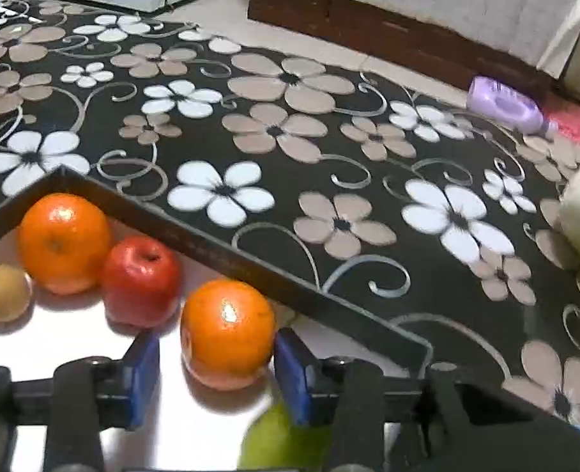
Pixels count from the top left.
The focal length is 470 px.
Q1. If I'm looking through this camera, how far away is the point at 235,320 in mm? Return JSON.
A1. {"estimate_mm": 135}

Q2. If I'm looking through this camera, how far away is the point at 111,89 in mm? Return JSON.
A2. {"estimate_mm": 330}

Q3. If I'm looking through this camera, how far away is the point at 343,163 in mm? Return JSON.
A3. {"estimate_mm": 306}

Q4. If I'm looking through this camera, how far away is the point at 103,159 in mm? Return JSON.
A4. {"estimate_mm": 269}

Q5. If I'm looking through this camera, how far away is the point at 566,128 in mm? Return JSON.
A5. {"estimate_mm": 1466}

